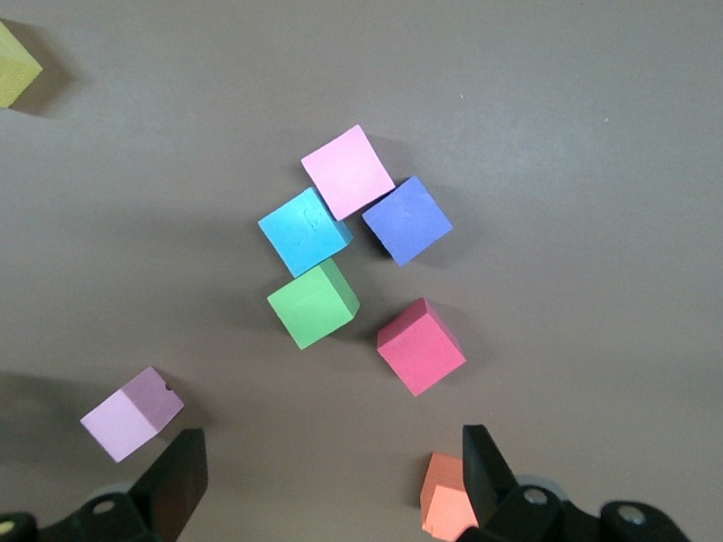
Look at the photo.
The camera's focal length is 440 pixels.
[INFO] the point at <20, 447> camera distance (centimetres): 52.9
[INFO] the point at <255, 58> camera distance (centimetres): 42.3
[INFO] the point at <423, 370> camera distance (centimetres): 40.9
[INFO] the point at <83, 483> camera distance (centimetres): 53.3
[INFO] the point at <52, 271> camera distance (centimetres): 48.1
